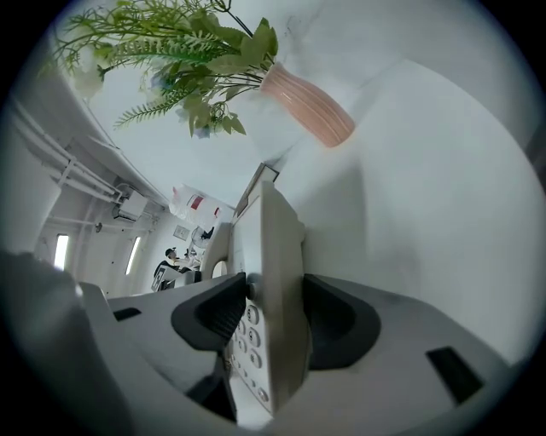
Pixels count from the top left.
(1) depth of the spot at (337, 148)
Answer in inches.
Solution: 6.4
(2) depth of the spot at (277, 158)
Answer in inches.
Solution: 16.9
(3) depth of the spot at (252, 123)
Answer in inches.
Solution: 12.6
